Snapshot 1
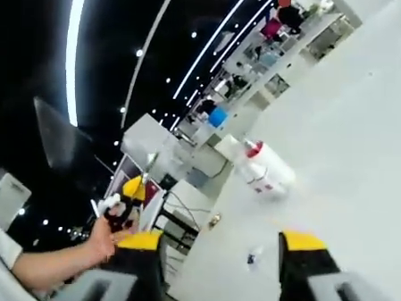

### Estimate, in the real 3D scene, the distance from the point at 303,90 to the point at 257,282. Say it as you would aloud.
Eighty centimetres

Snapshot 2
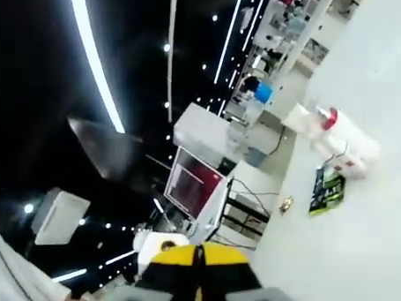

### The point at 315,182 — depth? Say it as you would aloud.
Forty-one centimetres

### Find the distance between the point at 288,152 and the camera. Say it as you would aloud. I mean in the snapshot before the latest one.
Fifty centimetres

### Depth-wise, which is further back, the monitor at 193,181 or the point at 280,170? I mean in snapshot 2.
The point at 280,170

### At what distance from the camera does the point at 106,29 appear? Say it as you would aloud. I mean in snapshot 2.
One hundred sixty-eight centimetres

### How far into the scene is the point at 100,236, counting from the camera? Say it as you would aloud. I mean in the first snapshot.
Thirty-three centimetres

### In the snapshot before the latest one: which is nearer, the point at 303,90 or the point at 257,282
The point at 257,282

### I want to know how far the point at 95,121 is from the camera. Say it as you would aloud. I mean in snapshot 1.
Three hundred thirty-nine centimetres

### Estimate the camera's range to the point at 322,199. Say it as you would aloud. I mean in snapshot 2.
Thirty-four centimetres

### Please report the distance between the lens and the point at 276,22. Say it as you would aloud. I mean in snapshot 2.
Three hundred seventy-seven centimetres

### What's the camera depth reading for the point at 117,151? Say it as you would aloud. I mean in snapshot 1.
Four hundred ninety centimetres

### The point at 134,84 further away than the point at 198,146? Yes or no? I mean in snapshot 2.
No

